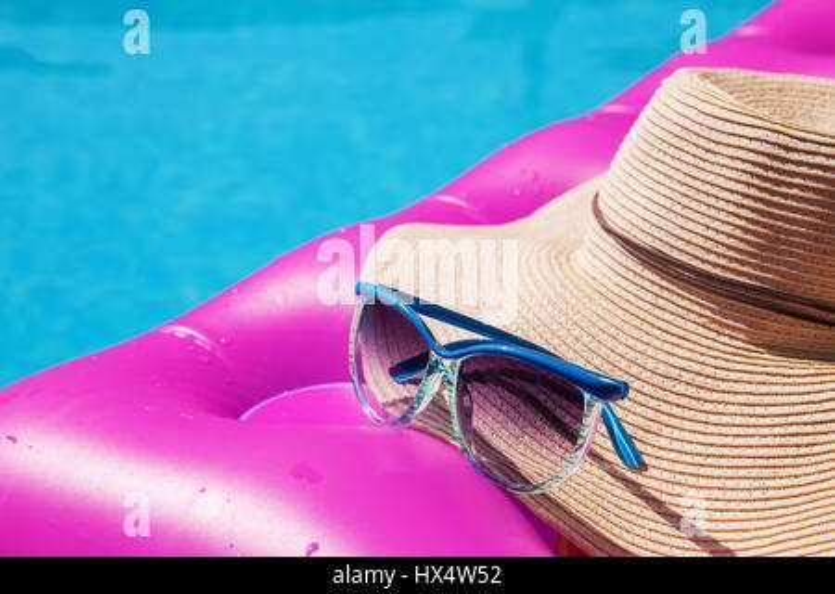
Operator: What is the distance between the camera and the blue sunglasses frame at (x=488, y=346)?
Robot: approximately 54.4 centimeters
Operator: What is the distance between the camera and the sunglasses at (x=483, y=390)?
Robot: approximately 56.9 centimeters
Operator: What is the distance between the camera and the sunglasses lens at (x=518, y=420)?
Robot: approximately 56.5 centimeters
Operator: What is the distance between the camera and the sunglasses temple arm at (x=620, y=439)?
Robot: approximately 54.6 centimeters
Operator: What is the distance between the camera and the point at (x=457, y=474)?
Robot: approximately 58.4 centimeters
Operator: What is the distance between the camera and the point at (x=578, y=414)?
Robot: approximately 53.3 centimeters
